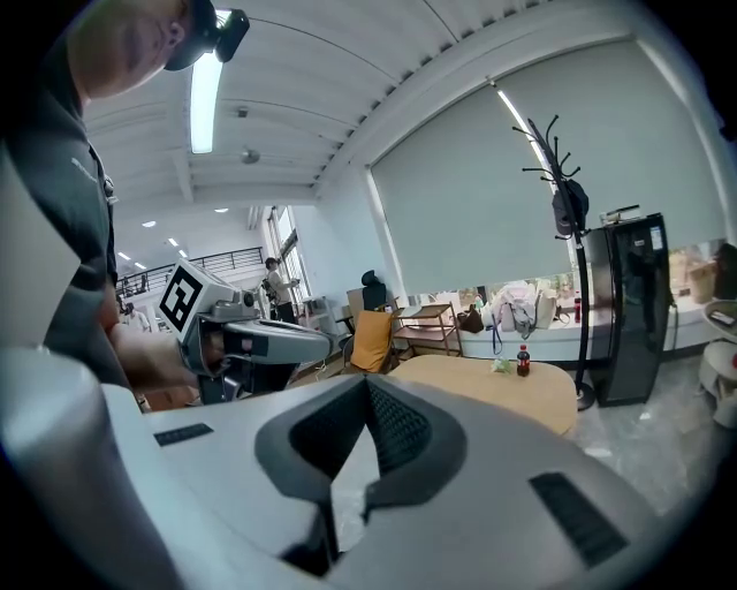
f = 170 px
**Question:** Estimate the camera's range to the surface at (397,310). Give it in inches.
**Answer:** About 74.1 in.

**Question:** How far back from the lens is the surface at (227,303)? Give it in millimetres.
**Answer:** About 167 mm.

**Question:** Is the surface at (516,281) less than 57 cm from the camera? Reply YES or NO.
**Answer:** NO.

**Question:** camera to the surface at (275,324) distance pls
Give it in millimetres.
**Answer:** About 207 mm.

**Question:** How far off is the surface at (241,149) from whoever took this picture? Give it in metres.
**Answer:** About 1.407 m.

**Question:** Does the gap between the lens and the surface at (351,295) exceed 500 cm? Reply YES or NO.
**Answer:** NO.

